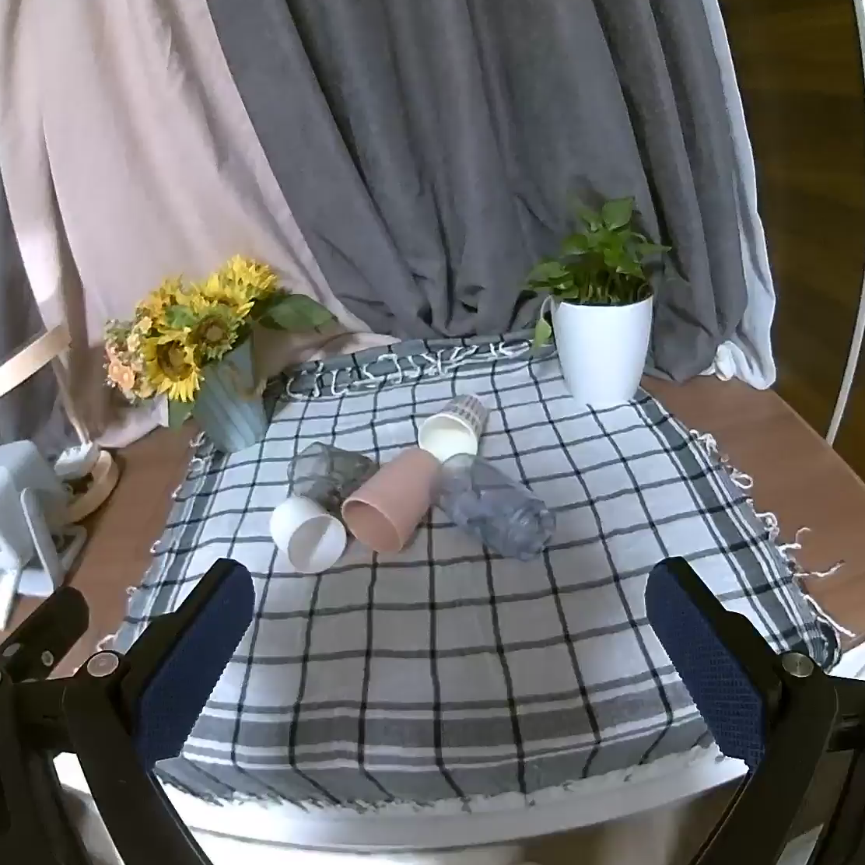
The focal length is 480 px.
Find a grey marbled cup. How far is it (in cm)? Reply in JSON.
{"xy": [328, 474], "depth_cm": 55.6}
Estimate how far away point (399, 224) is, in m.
0.658
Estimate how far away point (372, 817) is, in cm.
31.1
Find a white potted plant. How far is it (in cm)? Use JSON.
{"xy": [600, 348], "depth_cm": 58.7}
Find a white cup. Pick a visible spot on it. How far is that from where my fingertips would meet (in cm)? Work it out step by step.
Where the fingertips would meet: at (452, 556), depth ≈ 12.9 cm
White cup: at (307, 533), depth ≈ 45.4 cm
Ahead = object depth - fingertip depth = 45.4 - 12.9 = 32.5 cm
Right of the fingertips ≈ -14.1 cm
Down from the fingertips ≈ 7.1 cm
Total distance = √(ahead² + right² + down²) = √(32.5² + (-14.1)² + 7.1²) = 36.1 cm
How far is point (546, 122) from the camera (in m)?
0.563
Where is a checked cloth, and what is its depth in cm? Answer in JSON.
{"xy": [442, 627], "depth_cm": 40.2}
